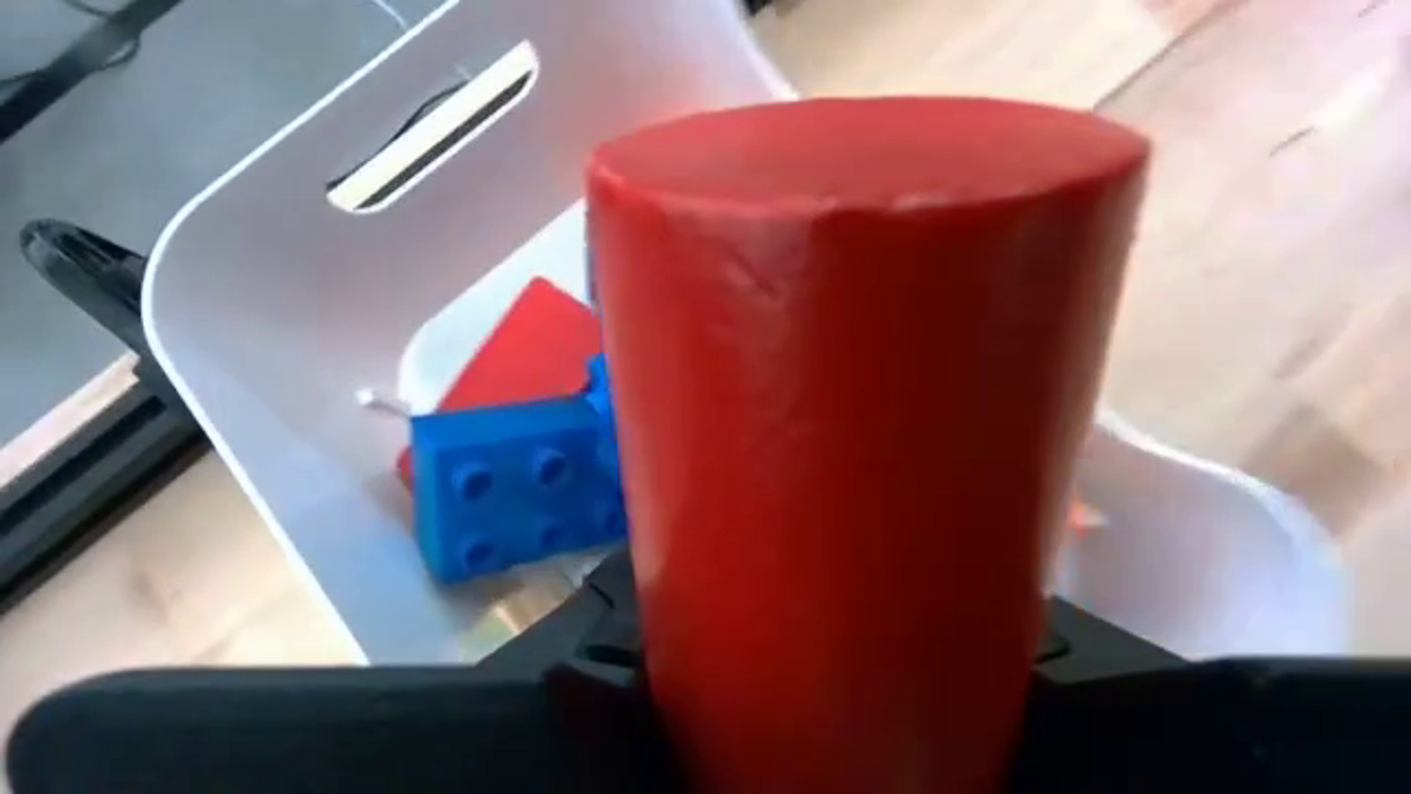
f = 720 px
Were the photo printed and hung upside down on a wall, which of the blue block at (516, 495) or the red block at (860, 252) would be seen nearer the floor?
the red block
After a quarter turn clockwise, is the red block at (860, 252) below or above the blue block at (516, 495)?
below
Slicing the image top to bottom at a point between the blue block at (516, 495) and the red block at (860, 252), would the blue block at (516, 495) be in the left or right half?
left
